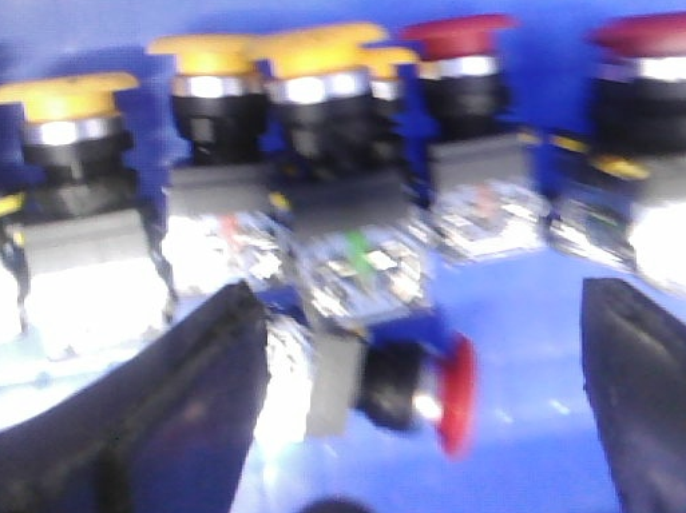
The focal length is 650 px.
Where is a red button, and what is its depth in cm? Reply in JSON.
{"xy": [460, 36], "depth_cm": 20.1}
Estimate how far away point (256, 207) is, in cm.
19.6
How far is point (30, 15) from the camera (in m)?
0.21
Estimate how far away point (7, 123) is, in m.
0.20
